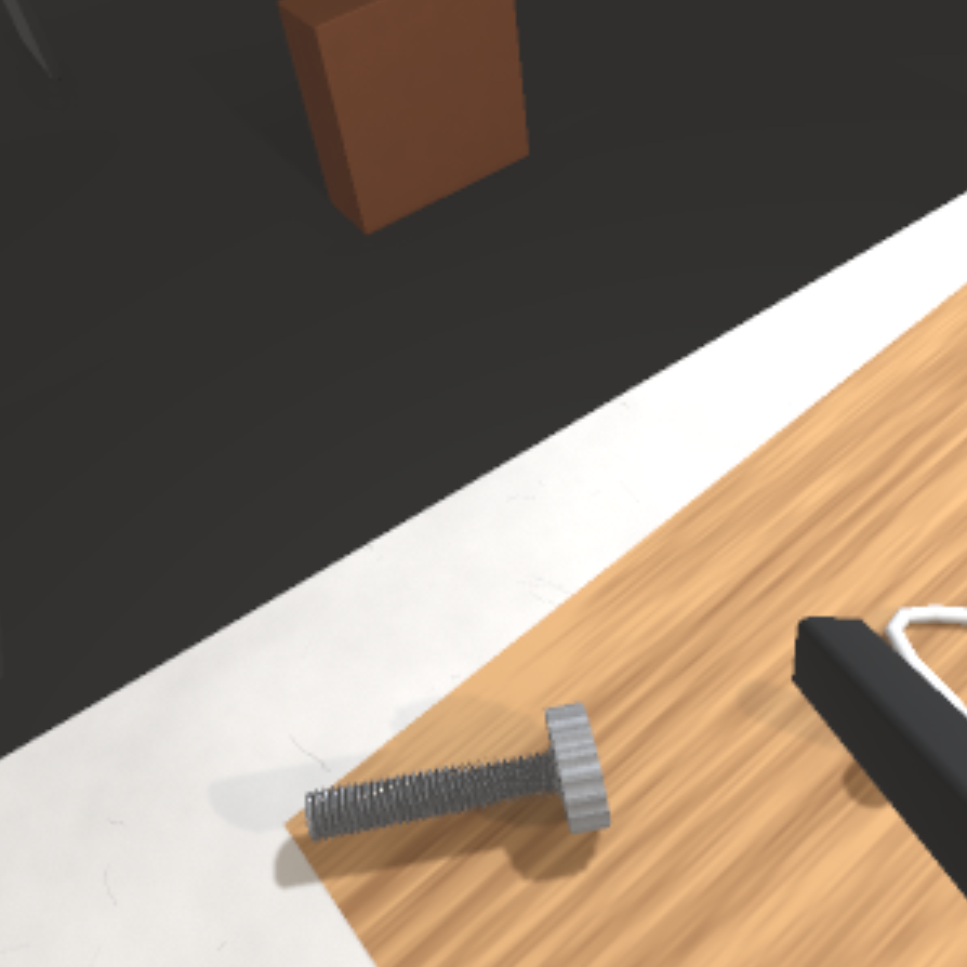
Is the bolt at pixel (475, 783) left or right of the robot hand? right
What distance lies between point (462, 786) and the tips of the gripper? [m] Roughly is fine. 0.21 m
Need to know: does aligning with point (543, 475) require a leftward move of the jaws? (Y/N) N
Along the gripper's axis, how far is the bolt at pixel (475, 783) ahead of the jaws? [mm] 169 mm
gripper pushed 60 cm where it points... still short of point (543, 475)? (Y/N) N
